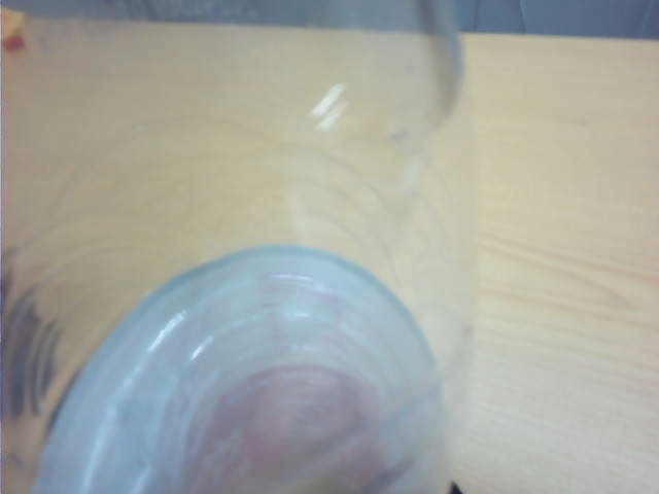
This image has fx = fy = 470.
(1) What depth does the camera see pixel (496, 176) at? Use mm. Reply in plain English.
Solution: The distance between the lens and pixel (496, 176) is 346 millimetres.
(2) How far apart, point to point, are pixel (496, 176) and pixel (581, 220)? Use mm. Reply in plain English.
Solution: The actual distance between pixel (496, 176) and pixel (581, 220) is close to 70 millimetres.
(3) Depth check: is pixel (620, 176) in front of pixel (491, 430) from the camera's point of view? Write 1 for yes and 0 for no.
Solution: 0
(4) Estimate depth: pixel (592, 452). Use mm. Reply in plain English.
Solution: Pixel (592, 452) lies at roughly 191 millimetres from the camera.
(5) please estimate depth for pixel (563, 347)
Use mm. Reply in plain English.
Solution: The depth of pixel (563, 347) is 230 millimetres.
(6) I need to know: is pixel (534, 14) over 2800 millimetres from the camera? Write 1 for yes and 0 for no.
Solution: 0
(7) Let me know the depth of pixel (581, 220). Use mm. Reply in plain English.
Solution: The picture puts pixel (581, 220) at a depth of 298 millimetres.
